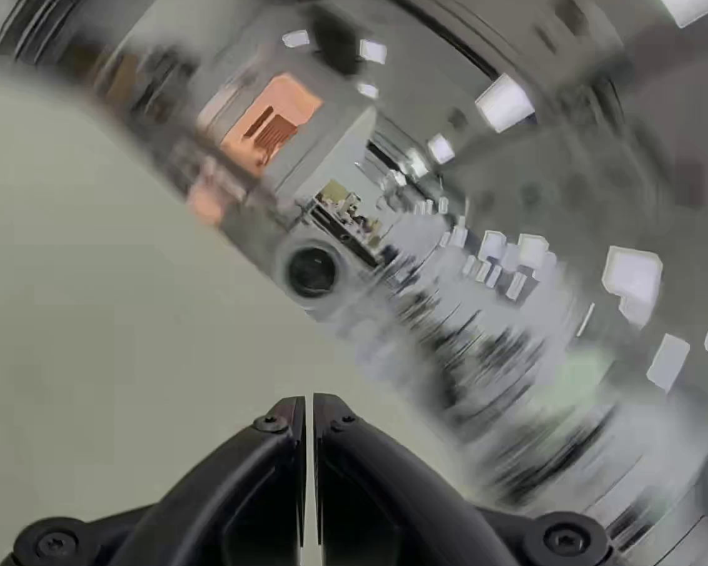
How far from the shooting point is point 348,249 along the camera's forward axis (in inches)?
91.06

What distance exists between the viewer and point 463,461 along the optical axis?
4489mm

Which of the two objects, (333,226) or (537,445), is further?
(537,445)

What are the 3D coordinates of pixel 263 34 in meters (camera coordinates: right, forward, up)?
(-1.699, 5.713, 4.896)

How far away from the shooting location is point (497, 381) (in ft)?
18.67

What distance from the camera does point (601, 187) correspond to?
136.87 inches

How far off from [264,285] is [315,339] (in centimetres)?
22.8

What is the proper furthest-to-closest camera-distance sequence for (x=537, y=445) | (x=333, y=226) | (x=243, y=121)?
(x=243, y=121), (x=537, y=445), (x=333, y=226)

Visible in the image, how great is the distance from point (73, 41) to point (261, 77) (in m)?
3.87

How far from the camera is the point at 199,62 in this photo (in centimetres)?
550.8

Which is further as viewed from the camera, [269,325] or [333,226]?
[333,226]

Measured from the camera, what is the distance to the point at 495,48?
515.8 cm

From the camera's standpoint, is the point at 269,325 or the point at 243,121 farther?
the point at 243,121

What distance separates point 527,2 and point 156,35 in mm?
5973

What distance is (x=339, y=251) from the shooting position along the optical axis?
7.593 feet

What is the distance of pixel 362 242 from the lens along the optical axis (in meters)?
2.32

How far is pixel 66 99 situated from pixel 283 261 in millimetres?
1710

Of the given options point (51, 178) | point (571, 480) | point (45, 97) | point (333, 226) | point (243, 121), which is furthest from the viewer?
point (243, 121)

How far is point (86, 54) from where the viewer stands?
143.23 inches

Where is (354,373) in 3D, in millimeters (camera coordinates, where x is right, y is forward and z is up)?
(6, 1152, -297)

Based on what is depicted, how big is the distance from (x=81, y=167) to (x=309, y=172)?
21.554ft

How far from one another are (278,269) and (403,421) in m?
1.47

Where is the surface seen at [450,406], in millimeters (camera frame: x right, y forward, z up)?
(1508, 5255, -1921)
